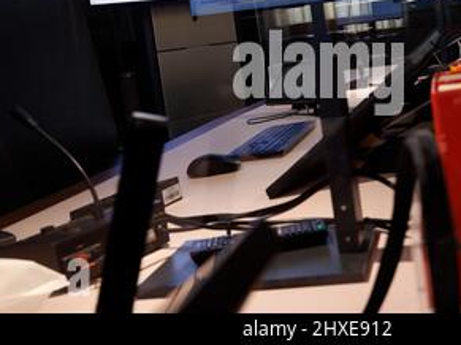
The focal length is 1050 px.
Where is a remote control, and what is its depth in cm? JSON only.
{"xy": [284, 235], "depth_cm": 116.7}
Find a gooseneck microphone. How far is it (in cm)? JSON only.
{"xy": [53, 141], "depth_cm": 152.5}
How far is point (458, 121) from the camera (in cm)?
95.2
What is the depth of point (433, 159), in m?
0.818
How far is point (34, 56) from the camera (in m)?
2.103
